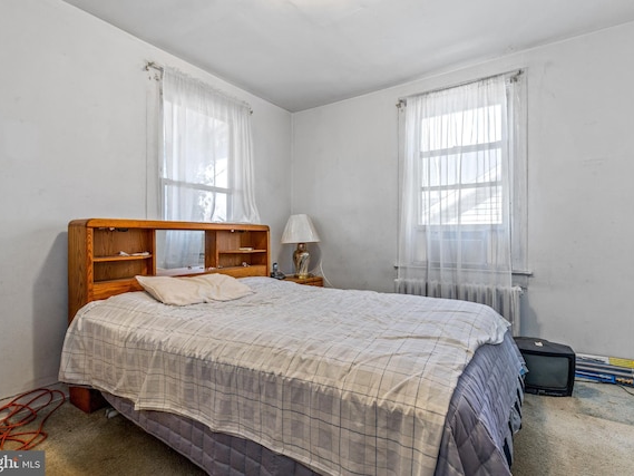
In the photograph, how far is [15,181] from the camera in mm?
2046

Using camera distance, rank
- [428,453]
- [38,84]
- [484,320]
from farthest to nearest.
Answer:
[38,84], [484,320], [428,453]

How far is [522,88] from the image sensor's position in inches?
109

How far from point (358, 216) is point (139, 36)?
2.54 metres

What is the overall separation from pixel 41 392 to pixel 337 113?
3.58 metres

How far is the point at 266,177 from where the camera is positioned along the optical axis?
3.86 meters

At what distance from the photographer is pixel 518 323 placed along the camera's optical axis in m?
2.73

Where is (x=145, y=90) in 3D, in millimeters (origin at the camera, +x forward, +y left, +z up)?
(2700, 1382, 1187)

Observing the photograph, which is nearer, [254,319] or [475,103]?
[254,319]

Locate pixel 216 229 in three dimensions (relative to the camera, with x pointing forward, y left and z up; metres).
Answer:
(2.94, 0.88, 0.08)

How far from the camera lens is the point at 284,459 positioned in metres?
1.16

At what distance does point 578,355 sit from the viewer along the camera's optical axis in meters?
2.55

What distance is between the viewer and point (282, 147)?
13.4 feet

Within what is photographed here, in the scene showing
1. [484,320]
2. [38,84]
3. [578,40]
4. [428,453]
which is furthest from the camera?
[578,40]

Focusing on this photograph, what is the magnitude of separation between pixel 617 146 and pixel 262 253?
311cm

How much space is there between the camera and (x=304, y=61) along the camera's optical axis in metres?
2.97

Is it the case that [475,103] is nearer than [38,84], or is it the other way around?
[38,84]

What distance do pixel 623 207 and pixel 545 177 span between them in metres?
0.56

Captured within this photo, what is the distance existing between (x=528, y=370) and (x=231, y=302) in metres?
2.09

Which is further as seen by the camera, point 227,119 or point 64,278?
point 227,119

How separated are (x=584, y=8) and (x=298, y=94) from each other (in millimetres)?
2493

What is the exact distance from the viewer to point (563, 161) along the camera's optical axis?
262cm

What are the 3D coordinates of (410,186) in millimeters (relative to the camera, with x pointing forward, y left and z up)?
(3265, -932, 510)
